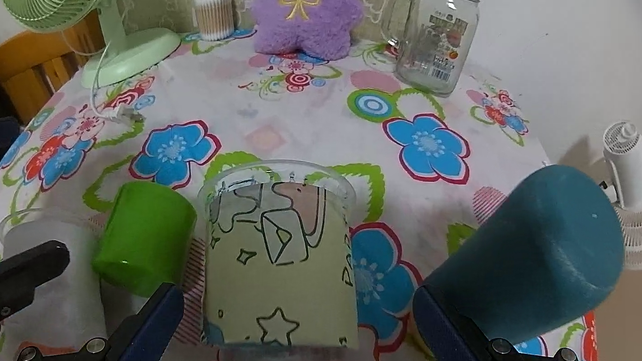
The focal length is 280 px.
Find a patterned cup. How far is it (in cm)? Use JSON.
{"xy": [280, 260], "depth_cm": 9.1}
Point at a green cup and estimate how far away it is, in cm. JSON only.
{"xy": [142, 238], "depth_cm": 11.3}
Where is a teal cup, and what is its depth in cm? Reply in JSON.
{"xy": [526, 260], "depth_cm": 5.8}
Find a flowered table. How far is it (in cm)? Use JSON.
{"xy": [255, 116], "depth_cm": 23.6}
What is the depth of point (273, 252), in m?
0.092
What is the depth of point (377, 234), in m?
0.170
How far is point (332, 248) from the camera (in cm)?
10.0
